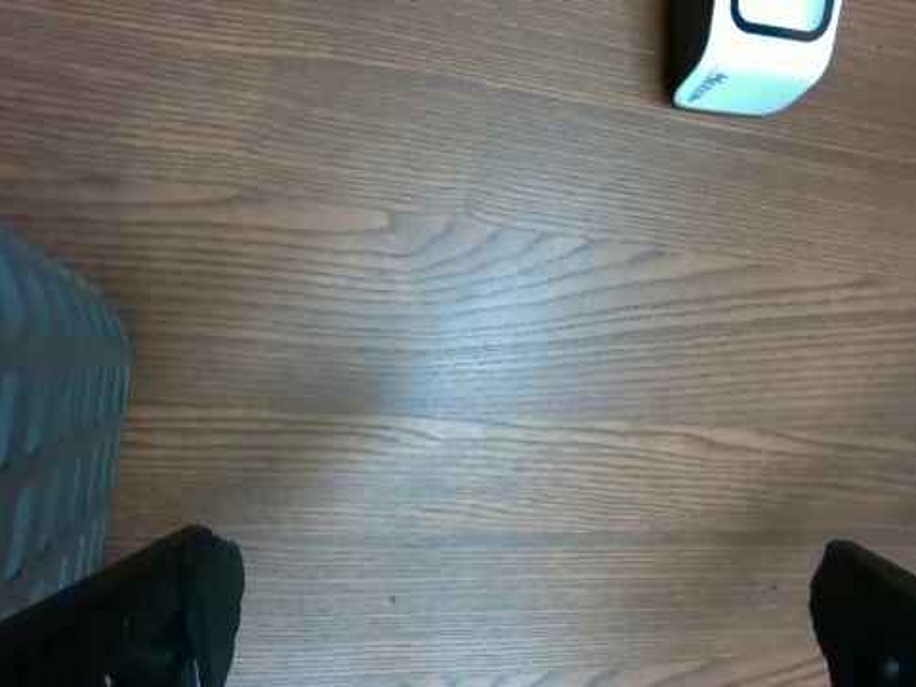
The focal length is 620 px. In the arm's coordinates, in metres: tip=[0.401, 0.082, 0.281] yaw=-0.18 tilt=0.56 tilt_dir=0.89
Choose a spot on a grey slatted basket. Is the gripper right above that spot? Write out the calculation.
Grey slatted basket: pixel (18, 352)
Going straight down, the gripper lands at: (378, 412)
Offset right in the image: about -0.113 m
Offset up in the image: about 0.032 m
Image right, in the arm's axes = (cos(yaw), sin(yaw)) = (cos(-0.18), sin(-0.18)) = (0.984, -0.179)
Image up, in the arm's axes = (-sin(yaw), cos(yaw)) = (0.179, 0.984)
Move = offset right * image right + offset up * image up = -0.113 * (0.984, -0.179) + 0.032 * (0.179, 0.984) = (-0.105, 0.052) m
New position = tip + move = (0.401, 0.082) + (-0.105, 0.052) = (0.296, 0.134) m
Length of the move = sqrt((-0.105)^2 + 0.052^2) = 0.117 m
Lined up (within 0.02 m)? 0.117 >= 0.02, so no
